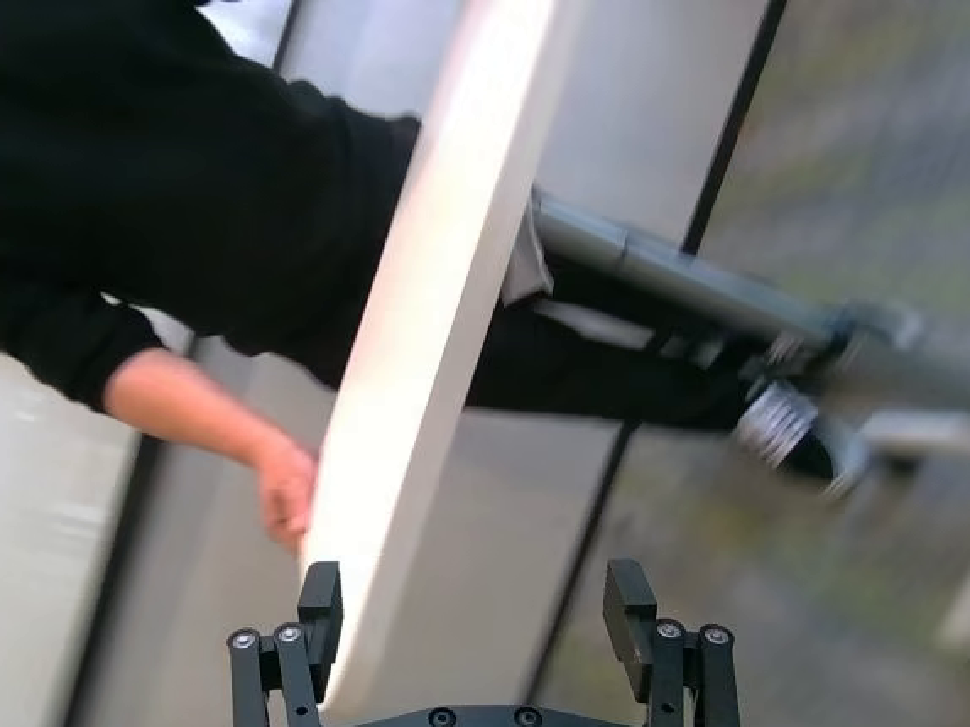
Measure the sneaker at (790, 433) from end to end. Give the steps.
Real span ≈ 18.7 cm
Edge pixels: (751, 406), (857, 481)
Span in pixels = √((857 − 751)² + (481 − 406)²) = 130 px
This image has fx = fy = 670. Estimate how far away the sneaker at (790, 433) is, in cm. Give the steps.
Depth = focal length × real span / span in pixels = 670 × 18.7 / 130 = 96.4 cm
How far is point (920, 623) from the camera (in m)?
0.85
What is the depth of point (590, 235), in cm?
87.8
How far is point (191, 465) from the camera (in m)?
1.33
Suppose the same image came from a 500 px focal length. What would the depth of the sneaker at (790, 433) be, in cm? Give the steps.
Depth = focal length × real span / span in pixels = 500 × 18.7 / 130 = 71.9 cm
